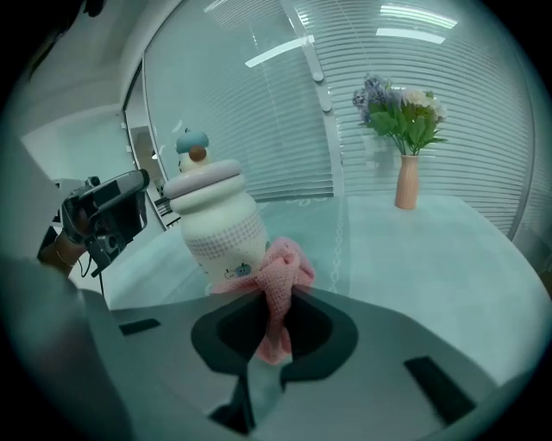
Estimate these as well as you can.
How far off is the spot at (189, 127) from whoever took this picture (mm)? 521 mm
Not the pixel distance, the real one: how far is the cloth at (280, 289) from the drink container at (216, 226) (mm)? 64 mm
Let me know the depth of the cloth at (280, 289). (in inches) 3.5 in
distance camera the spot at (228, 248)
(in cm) 9.0 cm
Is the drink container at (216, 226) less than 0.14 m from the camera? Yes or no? yes
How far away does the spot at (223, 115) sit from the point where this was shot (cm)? 43.7 cm
